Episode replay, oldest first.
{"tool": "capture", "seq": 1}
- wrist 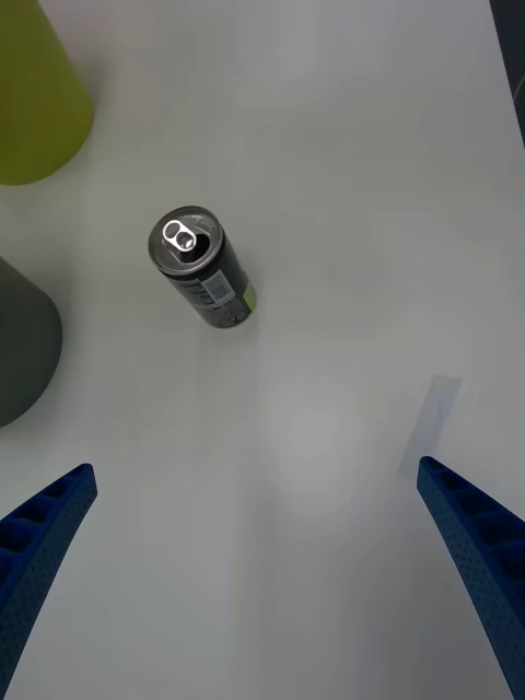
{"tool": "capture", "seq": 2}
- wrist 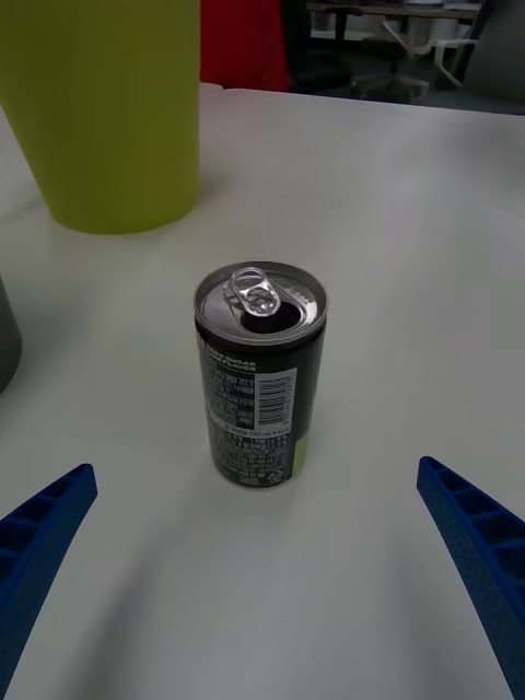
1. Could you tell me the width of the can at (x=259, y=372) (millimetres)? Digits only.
48
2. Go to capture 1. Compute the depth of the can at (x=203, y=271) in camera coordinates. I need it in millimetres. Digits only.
285
